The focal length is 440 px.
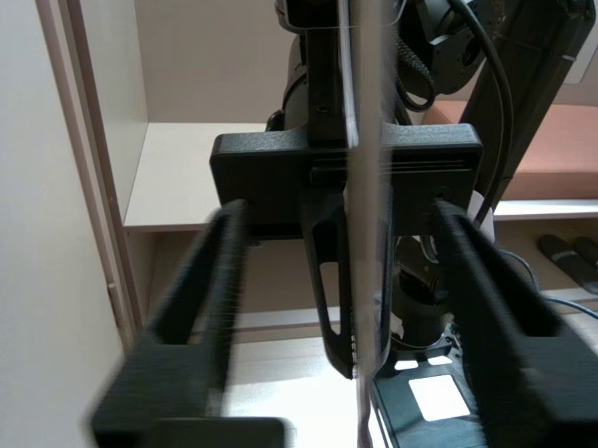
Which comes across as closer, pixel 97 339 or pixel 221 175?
pixel 221 175

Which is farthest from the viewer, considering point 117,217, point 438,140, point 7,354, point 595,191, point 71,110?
point 595,191

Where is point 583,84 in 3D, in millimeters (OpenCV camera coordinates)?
(904, -445, 1372)

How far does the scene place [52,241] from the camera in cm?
52.1

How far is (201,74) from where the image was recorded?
1224mm

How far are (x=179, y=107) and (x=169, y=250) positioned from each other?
420mm

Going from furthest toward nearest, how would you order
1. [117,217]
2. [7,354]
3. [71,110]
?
[117,217] → [71,110] → [7,354]

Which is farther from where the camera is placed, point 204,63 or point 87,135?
point 204,63

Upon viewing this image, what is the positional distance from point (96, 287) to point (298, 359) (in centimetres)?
58.7

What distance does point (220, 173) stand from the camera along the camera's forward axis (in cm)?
20.2

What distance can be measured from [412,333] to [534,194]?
773 millimetres

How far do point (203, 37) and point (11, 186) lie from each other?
87.5 centimetres

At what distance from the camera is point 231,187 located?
0.206m

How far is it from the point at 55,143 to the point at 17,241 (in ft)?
0.668

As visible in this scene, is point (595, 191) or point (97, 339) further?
point (595, 191)

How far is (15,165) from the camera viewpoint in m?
0.442

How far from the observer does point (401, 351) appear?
535mm

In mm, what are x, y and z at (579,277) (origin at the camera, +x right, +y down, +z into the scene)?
(895, 169, 1373)

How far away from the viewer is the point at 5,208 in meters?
0.408

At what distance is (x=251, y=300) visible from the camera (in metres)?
1.197

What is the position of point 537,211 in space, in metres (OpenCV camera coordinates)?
(0.593, -0.032, 1.075)

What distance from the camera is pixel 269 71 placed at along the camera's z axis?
4.084ft

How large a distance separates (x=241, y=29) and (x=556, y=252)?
1231 mm
